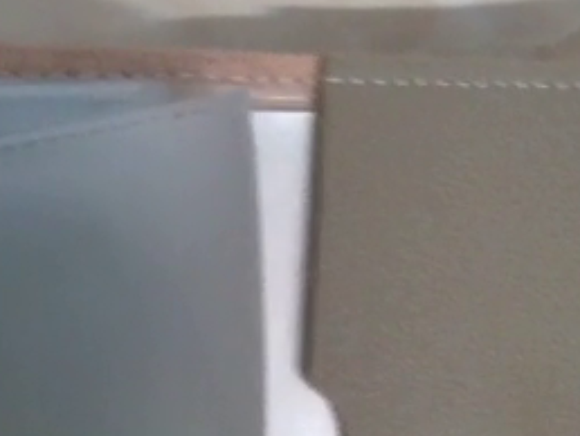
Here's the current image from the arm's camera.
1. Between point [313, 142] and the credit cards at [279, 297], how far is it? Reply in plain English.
Straight line: 0.8 inches.
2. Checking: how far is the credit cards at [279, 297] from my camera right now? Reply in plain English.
I'd estimate 4.4 inches.
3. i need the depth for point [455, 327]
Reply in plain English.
About 4.8 inches from the camera.
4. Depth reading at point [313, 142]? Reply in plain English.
That's 4.4 inches.
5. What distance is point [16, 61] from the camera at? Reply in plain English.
Around 3.9 inches.
